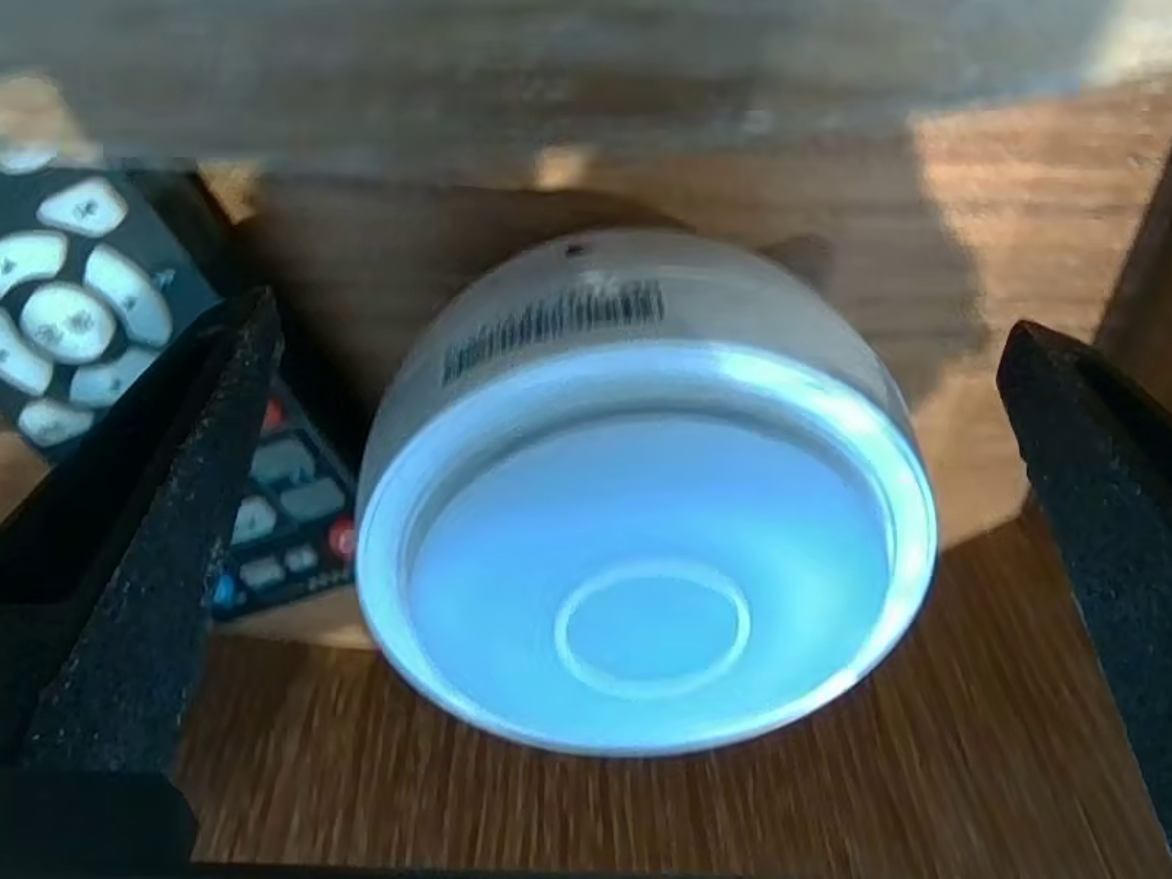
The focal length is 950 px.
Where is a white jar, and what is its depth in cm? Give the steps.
Location: (641, 559)
Endpoints: (358, 493), (931, 493)
Span in the image = 931 - 358 = 573 px
Actual span ~ 7.2 cm
Distance = focal length * actual span / span in the image = 950 * 7.2 / 573 = 11.9 cm
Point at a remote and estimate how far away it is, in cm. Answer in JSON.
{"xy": [32, 312], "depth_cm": 14.4}
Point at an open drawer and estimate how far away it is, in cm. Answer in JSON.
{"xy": [1020, 735], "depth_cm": 16.5}
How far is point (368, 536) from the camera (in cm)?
12.3
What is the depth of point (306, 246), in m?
0.159
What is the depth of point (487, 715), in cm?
13.8
